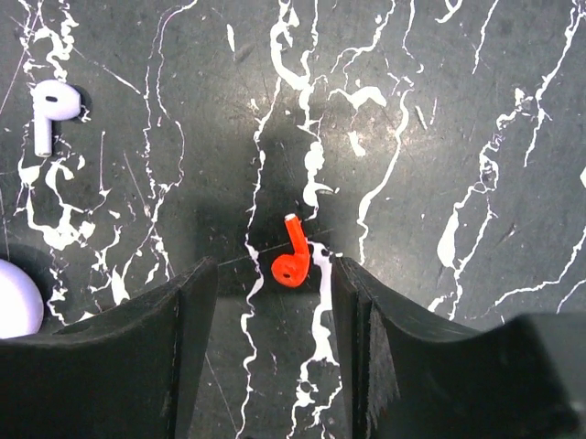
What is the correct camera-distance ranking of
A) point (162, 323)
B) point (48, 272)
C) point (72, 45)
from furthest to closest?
1. point (48, 272)
2. point (72, 45)
3. point (162, 323)

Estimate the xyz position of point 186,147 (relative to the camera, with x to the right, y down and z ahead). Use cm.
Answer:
(-4.7, -3.3, 15.8)

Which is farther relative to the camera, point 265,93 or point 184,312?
point 265,93

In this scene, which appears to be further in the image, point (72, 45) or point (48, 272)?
point (48, 272)

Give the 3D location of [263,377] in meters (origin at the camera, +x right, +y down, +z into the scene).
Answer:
(-0.016, 0.080, 0.186)

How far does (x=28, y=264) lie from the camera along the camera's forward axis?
170mm

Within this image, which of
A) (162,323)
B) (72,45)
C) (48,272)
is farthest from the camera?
(48,272)

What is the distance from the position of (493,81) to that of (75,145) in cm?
18.5

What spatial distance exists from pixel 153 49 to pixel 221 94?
0.033m

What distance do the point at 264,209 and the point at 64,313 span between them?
0.112 metres

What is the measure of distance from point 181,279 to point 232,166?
0.065 m

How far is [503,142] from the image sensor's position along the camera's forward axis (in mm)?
160

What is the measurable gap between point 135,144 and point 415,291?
0.484ft

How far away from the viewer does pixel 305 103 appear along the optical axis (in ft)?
0.509

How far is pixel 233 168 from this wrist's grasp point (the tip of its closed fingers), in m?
0.046

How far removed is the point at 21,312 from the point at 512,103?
0.234 meters

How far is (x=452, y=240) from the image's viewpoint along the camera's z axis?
0.559 ft

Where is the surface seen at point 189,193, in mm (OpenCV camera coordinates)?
(-47, -13, 163)

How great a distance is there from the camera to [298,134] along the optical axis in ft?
0.518

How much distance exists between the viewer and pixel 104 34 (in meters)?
0.147

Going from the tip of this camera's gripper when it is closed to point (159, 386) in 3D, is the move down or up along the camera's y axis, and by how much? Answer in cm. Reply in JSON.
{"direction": "down", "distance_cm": 1.9}

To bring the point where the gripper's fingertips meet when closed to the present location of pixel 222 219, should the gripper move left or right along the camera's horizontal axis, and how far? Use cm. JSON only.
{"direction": "left", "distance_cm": 2.5}

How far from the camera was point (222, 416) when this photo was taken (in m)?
0.191

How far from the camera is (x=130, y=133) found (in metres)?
0.157

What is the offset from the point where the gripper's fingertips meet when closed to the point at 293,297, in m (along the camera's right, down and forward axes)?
(0.008, 0.020, 0.026)

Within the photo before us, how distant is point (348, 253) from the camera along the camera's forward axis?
171mm

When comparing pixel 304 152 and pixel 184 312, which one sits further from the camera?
pixel 304 152
